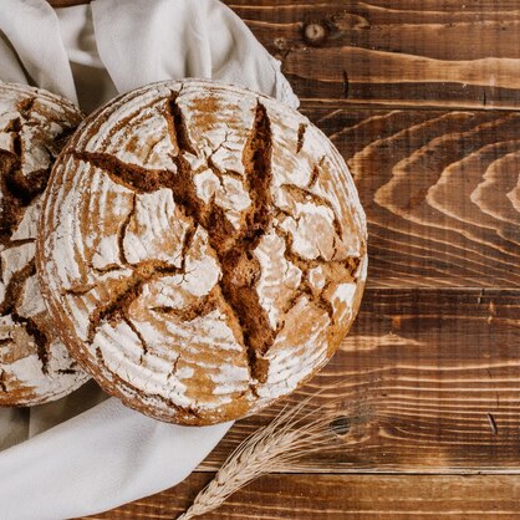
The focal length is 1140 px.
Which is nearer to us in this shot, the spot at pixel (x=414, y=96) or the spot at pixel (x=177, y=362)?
The spot at pixel (x=177, y=362).
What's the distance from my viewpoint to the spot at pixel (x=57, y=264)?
754mm.
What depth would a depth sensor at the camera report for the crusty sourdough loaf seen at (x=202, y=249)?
747mm.
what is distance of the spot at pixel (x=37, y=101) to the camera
836mm.
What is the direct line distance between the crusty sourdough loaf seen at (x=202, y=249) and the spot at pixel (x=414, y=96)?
340mm.
